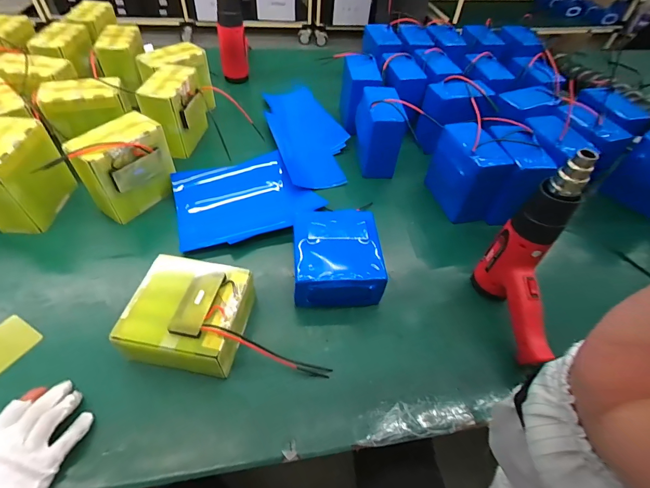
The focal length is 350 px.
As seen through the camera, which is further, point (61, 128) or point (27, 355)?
point (61, 128)

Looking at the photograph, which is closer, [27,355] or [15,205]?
[27,355]

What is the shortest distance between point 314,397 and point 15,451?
33.6cm

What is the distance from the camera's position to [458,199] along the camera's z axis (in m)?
0.670

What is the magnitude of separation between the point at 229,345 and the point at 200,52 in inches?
27.08

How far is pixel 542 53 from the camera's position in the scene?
32.26 inches

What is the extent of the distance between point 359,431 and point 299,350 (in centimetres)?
13.8

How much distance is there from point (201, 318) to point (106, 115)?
19.93 inches

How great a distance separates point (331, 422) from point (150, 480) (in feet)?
0.727

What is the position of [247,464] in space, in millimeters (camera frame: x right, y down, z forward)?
(-94, 267, 418)

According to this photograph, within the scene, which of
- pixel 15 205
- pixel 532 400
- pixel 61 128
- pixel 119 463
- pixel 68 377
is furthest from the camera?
pixel 61 128

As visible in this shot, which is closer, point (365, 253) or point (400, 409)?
point (400, 409)

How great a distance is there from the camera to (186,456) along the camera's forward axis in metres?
0.417

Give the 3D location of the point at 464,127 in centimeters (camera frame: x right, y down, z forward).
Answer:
(25.5, -21.4, 63.3)

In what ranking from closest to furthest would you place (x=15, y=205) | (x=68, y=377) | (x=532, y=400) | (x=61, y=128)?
1. (x=532, y=400)
2. (x=68, y=377)
3. (x=15, y=205)
4. (x=61, y=128)

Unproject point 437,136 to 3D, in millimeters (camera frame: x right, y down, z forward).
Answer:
(223, -215, 687)

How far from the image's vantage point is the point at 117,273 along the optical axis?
0.578 meters

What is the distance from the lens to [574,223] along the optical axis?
713mm

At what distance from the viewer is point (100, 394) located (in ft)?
1.484

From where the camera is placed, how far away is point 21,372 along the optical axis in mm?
463

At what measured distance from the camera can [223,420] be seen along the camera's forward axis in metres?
0.443

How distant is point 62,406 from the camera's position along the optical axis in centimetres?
41.7

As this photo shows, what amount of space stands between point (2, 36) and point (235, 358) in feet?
2.989
